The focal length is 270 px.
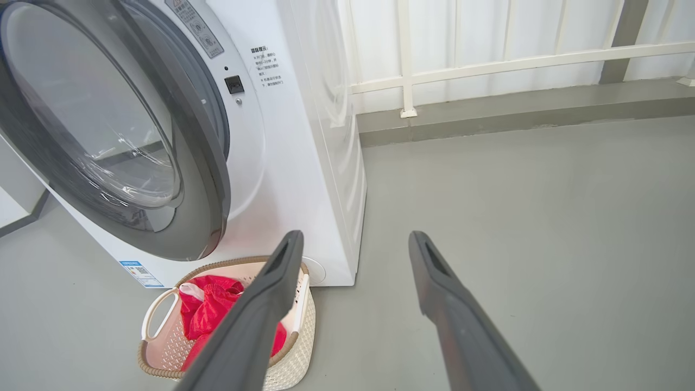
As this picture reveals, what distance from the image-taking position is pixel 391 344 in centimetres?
48.9

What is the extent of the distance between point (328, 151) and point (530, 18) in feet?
3.736

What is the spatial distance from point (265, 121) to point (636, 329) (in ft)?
2.259

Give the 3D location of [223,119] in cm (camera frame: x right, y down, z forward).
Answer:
(-19.0, -11.4, 40.9)

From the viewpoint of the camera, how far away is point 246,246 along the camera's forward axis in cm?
55.1

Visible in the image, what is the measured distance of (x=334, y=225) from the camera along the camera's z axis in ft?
1.605

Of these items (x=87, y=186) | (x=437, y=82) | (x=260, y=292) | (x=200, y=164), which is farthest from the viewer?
(x=437, y=82)

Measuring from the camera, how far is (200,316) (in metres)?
0.500

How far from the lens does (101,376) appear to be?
1.791ft

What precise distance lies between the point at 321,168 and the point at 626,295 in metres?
0.603

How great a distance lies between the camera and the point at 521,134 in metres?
1.024

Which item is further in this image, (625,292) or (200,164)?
(625,292)

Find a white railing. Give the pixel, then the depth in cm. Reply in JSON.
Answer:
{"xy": [490, 68], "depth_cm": 108.0}

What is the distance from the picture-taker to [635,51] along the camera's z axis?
37.69 inches

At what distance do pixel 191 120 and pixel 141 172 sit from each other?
0.306m

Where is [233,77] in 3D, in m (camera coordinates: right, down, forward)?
(-0.159, -0.162, 0.370)

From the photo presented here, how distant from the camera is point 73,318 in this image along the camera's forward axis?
27.73 inches

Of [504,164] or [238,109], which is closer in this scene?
[238,109]
